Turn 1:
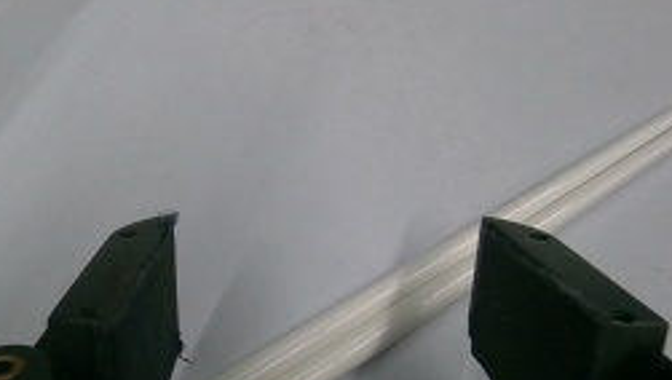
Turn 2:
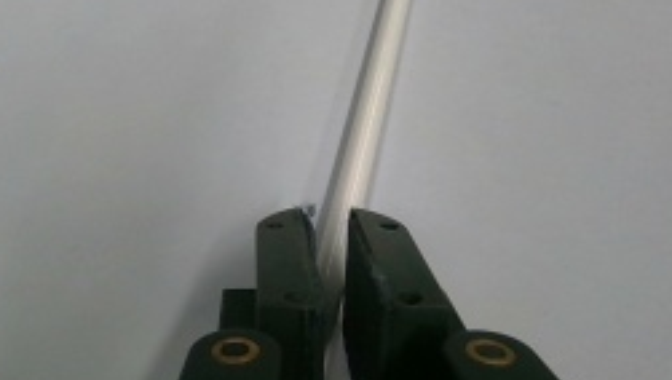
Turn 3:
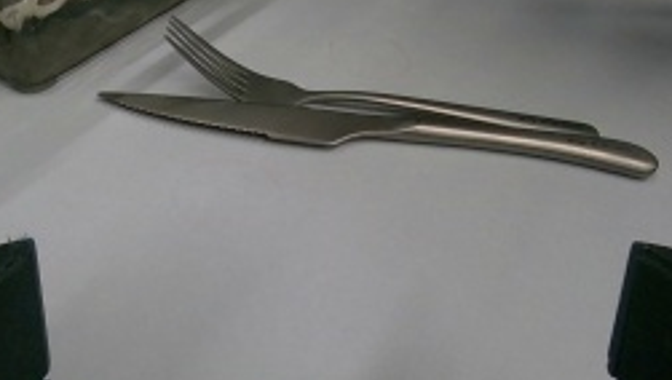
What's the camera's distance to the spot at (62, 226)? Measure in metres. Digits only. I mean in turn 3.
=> 0.183
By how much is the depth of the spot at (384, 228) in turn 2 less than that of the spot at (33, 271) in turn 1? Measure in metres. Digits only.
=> 0.024
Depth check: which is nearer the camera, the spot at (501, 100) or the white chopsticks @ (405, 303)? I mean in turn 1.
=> white chopsticks @ (405, 303)
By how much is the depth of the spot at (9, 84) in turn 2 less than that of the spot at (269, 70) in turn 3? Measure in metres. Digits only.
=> 0.147
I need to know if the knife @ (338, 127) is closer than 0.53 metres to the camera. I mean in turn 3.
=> yes
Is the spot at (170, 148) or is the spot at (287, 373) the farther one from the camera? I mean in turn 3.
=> spot at (170, 148)
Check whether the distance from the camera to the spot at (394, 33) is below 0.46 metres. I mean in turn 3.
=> yes
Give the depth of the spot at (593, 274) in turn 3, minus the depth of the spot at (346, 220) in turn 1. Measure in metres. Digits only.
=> 0.079
